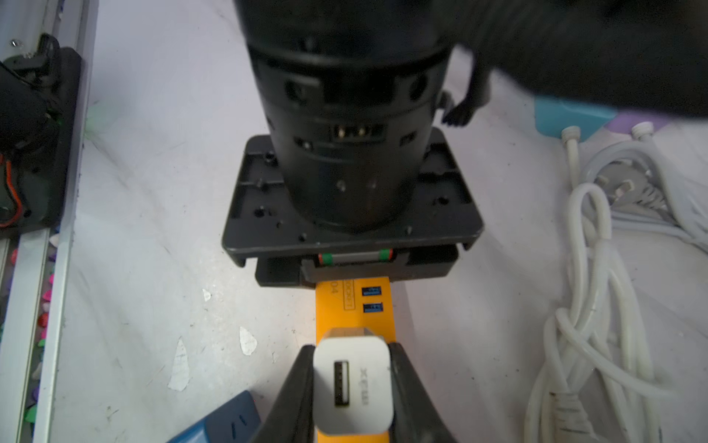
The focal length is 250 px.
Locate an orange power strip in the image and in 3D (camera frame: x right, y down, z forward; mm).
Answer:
[352, 311], at (1, 54, 155)

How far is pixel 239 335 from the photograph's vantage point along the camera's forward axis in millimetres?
178

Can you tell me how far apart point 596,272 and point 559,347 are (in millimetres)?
50

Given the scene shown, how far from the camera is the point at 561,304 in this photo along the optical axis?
0.618ft

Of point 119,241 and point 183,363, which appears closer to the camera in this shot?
point 183,363

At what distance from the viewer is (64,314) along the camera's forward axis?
182 mm

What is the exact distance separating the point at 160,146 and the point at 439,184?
25.6 centimetres

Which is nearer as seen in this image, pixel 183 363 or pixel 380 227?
pixel 380 227

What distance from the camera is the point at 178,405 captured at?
163 millimetres

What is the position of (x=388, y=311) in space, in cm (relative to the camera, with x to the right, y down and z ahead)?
(2.4, 5.4, 15.5)

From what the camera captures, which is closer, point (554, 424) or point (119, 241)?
point (554, 424)

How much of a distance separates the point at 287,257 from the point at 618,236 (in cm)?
27.0

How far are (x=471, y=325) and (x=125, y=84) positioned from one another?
393 mm

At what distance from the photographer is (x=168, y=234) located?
8.03 inches

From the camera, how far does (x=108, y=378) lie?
0.551ft

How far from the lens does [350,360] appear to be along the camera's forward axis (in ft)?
0.261

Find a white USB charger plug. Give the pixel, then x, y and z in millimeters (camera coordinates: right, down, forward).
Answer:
(353, 387), at (1, 49, 77)

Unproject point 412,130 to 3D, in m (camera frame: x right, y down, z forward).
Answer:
(0.017, -0.023, 0.069)

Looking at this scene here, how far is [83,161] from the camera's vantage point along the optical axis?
22.8cm
